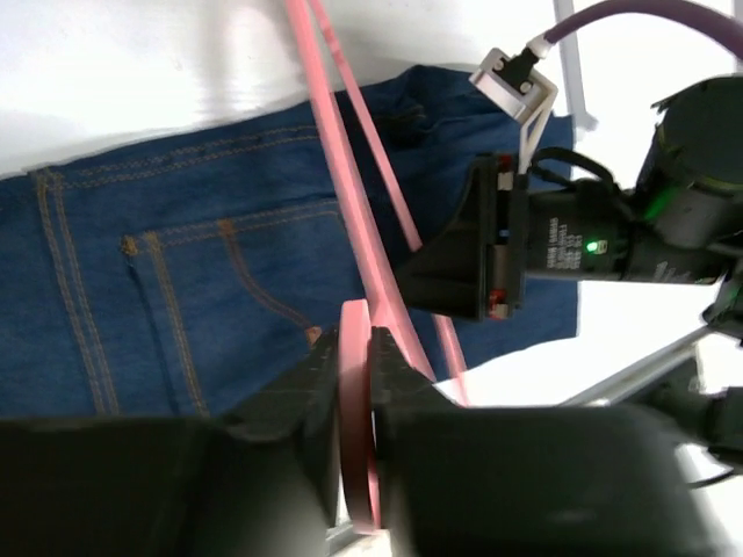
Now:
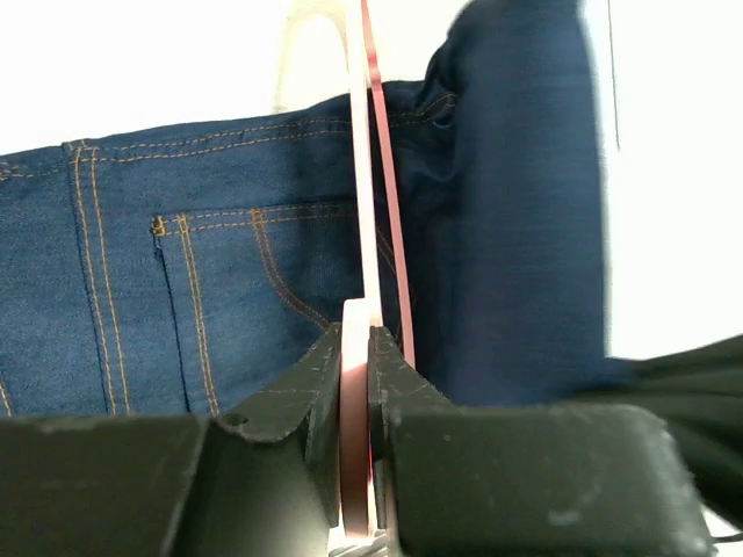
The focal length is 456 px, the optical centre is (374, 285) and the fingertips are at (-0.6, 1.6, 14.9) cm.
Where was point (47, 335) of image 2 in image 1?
[32, 360]
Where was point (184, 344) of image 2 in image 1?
[166, 353]
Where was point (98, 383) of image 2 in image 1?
[85, 399]
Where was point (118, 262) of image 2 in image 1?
[93, 284]
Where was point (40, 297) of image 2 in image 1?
[20, 324]
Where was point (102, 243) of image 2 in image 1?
[76, 267]
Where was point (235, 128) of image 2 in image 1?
[195, 143]
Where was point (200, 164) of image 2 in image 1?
[165, 182]
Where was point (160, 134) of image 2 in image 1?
[123, 155]
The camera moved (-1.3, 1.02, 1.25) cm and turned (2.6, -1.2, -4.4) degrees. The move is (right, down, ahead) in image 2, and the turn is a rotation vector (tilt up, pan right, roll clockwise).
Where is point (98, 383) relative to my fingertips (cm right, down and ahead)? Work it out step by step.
Match in image 1: (85, 399)
Lens distortion: small
With the camera's turn undone = (85, 399) rotated by (-2.6, 1.2, 4.4) degrees = (86, 397)
Parallax in y = 397 - 383 = 14 px
Pixels from centre = 397 - 285 = 112 px
Depth = (focal length * move down - pixels from centre * move ahead) / parallax = (456 * 1.02 - 112 * 1.25) / 14 = (465.12 - 140) / 14 = 325.12 / 14 = 23.2 cm
Right of the camera ≈ -14.3 cm
Down from the camera ≈ 5.1 cm
Offset = (right, down, depth) - fingertips = (-14.3, 5.1, 23.2) - (-0.6, 1.6, 14.9) = (-13.7, 3.5, 8.3) cm
Is that point where the fingertips would close? no
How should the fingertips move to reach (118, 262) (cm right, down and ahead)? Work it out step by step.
Match in image 1: (93, 284)
Lens distortion: small
With the camera's turn undone = (93, 284) rotated by (-2.6, 1.2, 4.4) degrees = (106, 284)
Parallax in y = 284 - 262 = 22 px
Pixels from centre = 284 - 285 = -1 px
Depth = (focal length * move down - pixels from centre * move ahead) / parallax = (456 * 1.02 - (-1) * 1.25) / 22 = (465.12 - (-1.25)) / 22 = 466.37 / 22 = 21.2 cm
Right of the camera = (x - centre x) * depth / focal length = (118 - 374) * 21.2 / 456 = -11.9 cm
Down from the camera = (y - centre y) * depth / focal length = (262 - 285) * 21.2 / 456 = -1.1 cm
Offset = (right, down, depth) - fingertips = (-11.9, -1.1, 21.2) - (-0.6, 1.6, 14.9) = (-11.3, -2.7, 6.3) cm
Is that point where the fingertips would close? no
